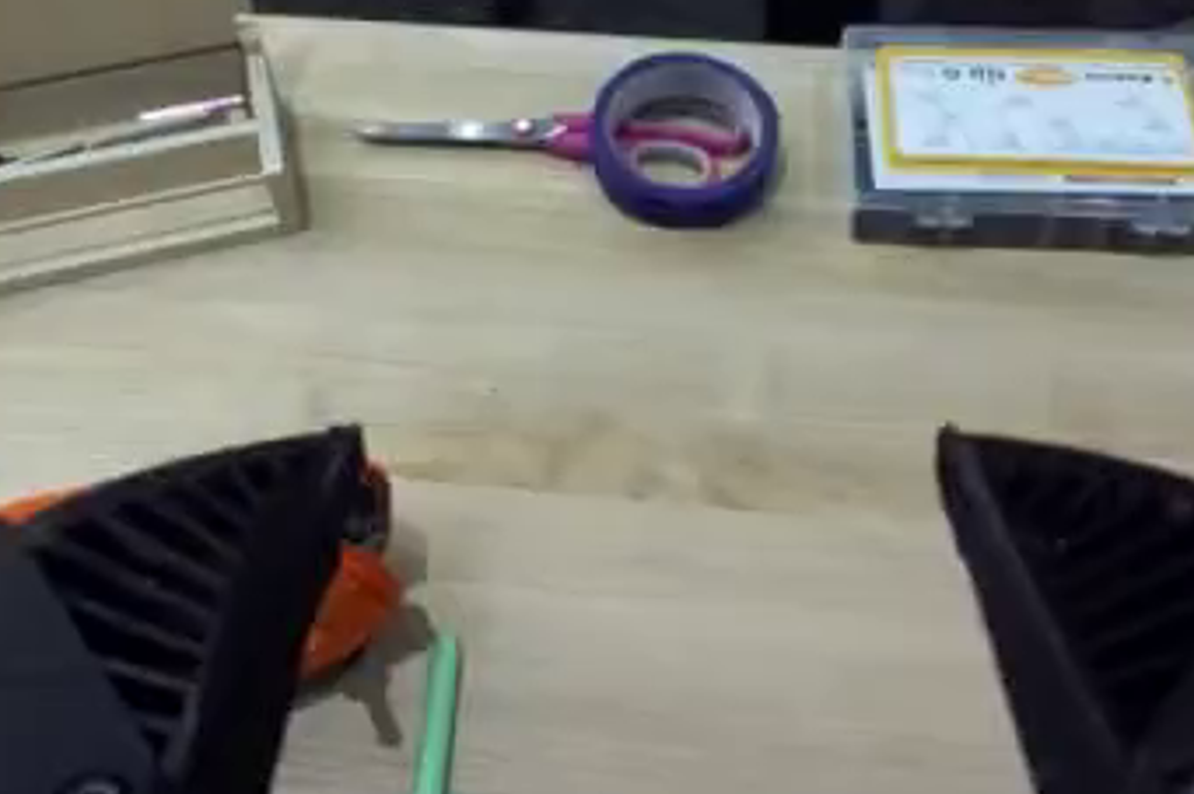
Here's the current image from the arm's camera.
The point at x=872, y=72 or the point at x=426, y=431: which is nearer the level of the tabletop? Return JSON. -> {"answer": "point at x=426, y=431"}
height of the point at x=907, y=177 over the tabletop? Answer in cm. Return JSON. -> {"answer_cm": 3.5}
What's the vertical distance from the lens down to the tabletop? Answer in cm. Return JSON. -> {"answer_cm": 46.3}
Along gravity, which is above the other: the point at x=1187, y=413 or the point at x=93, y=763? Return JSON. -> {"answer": "point at x=93, y=763"}
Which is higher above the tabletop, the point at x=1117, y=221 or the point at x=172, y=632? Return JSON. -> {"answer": "point at x=172, y=632"}
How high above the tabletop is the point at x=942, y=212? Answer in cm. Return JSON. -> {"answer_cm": 2.8}
